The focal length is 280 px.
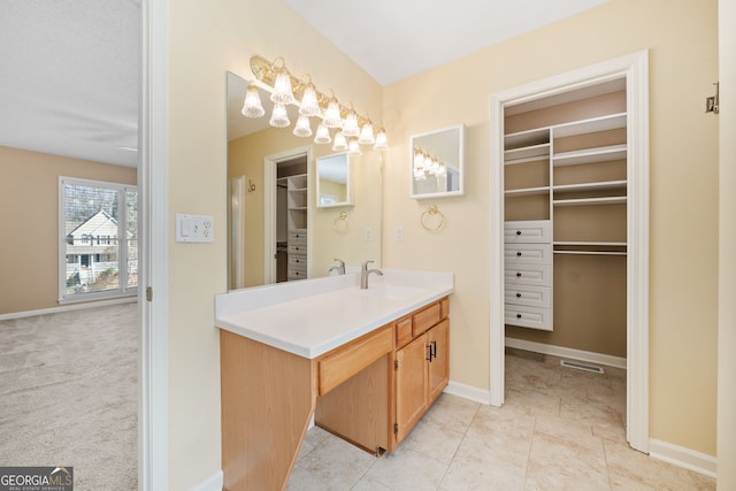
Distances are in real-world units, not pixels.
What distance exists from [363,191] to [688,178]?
6.11ft

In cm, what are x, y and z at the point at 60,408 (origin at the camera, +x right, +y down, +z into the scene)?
(-212, 113, 196)

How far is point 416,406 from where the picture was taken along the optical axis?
5.44 ft

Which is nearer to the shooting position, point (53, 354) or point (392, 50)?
point (392, 50)

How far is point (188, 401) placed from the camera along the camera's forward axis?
1.20 metres

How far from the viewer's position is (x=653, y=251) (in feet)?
4.99

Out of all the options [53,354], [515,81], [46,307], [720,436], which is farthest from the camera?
[46,307]

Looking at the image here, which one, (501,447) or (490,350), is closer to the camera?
(501,447)

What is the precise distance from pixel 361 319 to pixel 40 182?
604 cm

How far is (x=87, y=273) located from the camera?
4.91 m

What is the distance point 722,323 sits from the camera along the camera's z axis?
0.98 meters

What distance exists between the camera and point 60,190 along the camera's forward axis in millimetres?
4543

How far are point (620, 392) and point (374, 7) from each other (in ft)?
10.3

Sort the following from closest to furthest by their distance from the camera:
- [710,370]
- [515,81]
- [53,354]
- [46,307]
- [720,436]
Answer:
[720,436], [710,370], [515,81], [53,354], [46,307]

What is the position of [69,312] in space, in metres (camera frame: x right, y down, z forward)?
(-4.82, 1.08, 4.58)

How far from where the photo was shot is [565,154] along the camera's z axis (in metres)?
2.50

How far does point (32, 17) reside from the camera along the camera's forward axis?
5.84 ft

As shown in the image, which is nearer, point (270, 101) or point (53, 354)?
point (270, 101)

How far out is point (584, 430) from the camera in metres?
1.72

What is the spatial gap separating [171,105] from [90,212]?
5480 mm

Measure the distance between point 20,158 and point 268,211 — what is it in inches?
213

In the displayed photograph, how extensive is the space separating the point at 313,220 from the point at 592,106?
9.03 feet

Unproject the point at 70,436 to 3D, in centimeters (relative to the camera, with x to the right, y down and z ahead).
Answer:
(-176, 113, 168)
